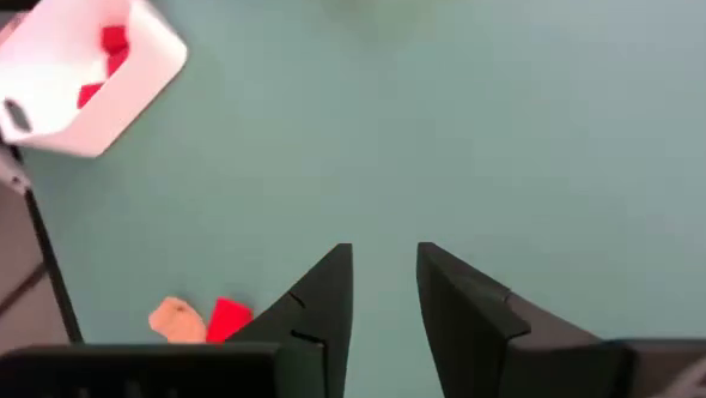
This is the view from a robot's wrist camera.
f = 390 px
1. Give me the range from the camera to the point at x=182, y=83. No need to be exact.
Around 440 millimetres
2. Depth to the point at x=170, y=270, please. No need to be exact.
Around 388 millimetres
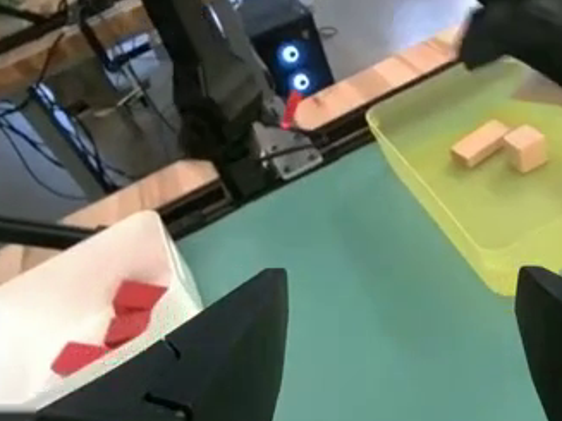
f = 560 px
3. Give me the range from the camera to the point at x=291, y=332. No need to be exact.
Around 497 millimetres
4. Depth to the point at x=153, y=303, please. No need to be exact.
Around 568 millimetres
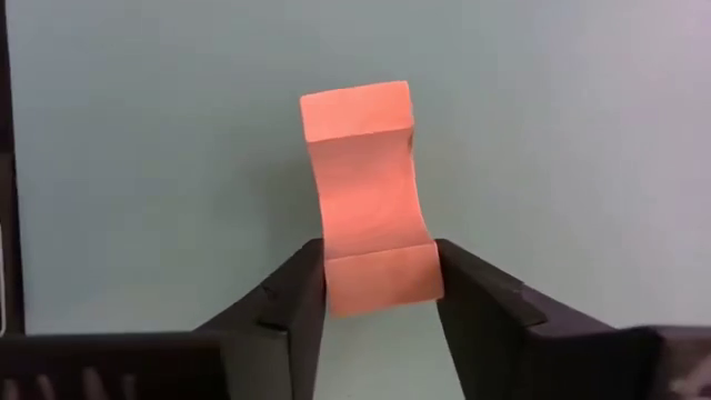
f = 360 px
5. Give me the range from the camera to the point at x=596, y=46. No need to be exact.
Around 128 millimetres
6. Depth to the point at x=454, y=20, please. No need to be exact.
Around 127 millimetres
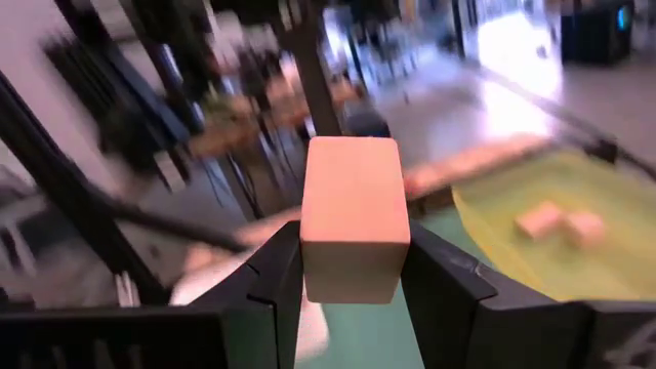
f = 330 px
7. Give me the range from the camera to the point at x=370, y=276. No need to be exact.
Around 105 millimetres
8. Depth to the point at x=572, y=36, please. No need to be exact.
Around 2885 millimetres
